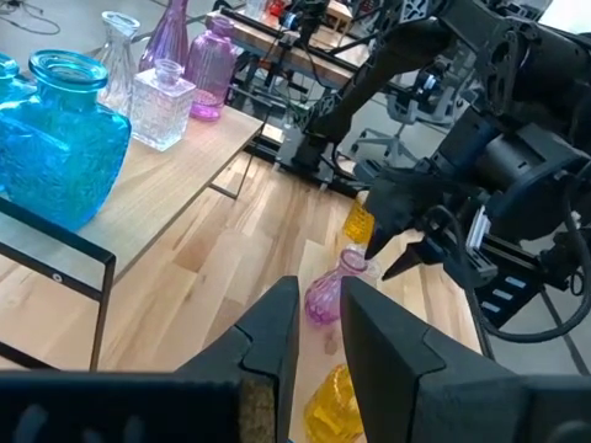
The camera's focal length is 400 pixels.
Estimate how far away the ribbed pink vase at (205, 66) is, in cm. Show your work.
True size: about 5.6 cm
Endpoints: (188, 63), (231, 72)
Size in the image = sqrt((231 - 188)^2 + (72 - 63)^2) = 44 px
Depth = focal length * true size / size in the image = 400 * 5.6 / 44 = 50.9 cm
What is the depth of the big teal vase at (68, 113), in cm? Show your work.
True size: about 11.3 cm
Endpoints: (24, 206), (94, 61)
Size in the image = sqrt((94 - 24)^2 + (206 - 61)^2) = 161 px
Depth = focal length * true size / size in the image = 400 * 11.3 / 161 = 28.1 cm
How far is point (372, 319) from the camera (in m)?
0.08
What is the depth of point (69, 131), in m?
0.26
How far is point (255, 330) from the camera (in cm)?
7.2
